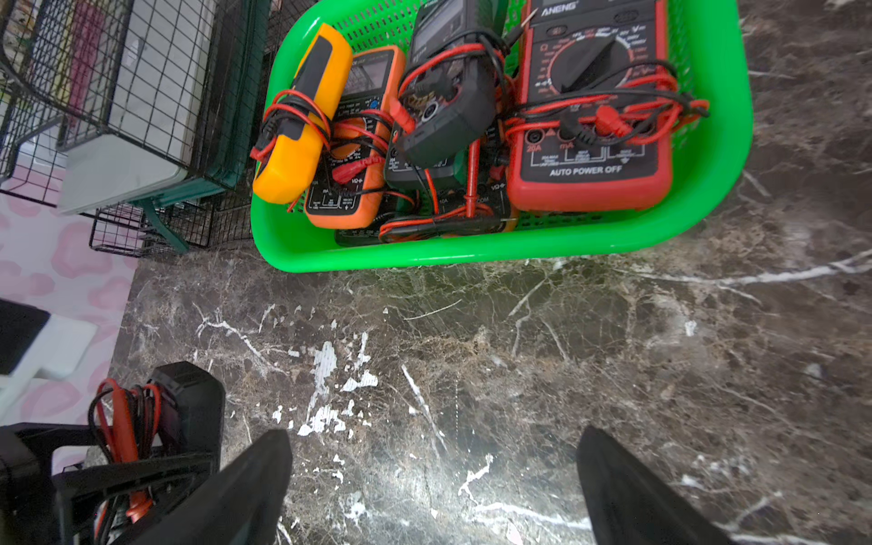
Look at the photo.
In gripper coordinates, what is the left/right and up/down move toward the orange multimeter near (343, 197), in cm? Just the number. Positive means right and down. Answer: -8.2, -2.2
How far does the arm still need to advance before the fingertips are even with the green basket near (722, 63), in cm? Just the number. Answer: 13.6
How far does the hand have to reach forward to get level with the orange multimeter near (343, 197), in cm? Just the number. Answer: 21.1
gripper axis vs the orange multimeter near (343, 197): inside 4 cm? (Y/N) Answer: N
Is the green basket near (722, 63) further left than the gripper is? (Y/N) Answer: N
